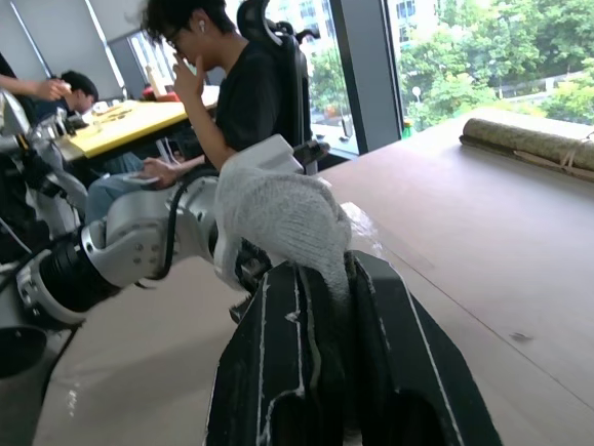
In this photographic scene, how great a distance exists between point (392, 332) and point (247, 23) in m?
1.045

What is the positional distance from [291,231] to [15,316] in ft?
1.017

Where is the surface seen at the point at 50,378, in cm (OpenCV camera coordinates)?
(-25.9, 16.4, 41.4)

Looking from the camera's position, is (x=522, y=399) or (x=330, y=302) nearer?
(x=330, y=302)

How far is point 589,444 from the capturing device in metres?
0.239

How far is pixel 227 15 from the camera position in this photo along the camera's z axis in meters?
0.975

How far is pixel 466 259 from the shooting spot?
40.6 centimetres

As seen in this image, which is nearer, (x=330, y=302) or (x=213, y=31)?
(x=330, y=302)

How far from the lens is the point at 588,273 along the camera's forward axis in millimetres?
350

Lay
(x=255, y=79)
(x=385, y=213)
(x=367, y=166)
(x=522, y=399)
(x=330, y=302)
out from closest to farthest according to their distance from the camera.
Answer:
(x=330, y=302) < (x=522, y=399) < (x=385, y=213) < (x=367, y=166) < (x=255, y=79)

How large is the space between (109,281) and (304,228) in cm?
26.9

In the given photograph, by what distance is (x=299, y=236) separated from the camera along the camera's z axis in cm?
8.7

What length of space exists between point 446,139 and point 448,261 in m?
0.336

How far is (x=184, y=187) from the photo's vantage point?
0.308 m

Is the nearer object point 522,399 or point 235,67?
point 522,399

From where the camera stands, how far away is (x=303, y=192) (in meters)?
0.092

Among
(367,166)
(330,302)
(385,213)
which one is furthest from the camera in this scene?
(367,166)

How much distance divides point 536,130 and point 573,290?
274mm

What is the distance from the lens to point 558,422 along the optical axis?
9.93 inches

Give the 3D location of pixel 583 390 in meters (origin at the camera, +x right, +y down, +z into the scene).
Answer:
(0.189, 0.110, 0.266)

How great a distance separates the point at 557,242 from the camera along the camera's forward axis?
39.4cm

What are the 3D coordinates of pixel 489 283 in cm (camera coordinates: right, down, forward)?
(17.7, 5.6, 37.0)

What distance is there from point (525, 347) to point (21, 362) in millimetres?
397
